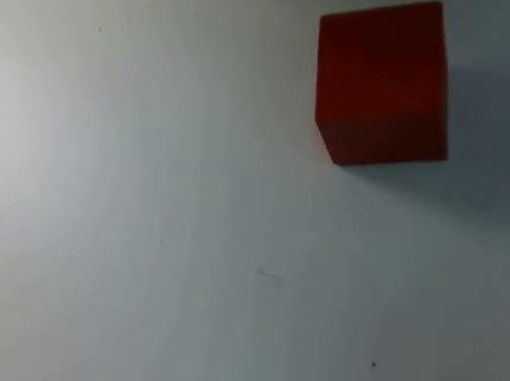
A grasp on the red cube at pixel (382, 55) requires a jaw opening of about 5.0 centimetres.
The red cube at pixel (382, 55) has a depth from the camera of 28.9 centimetres.
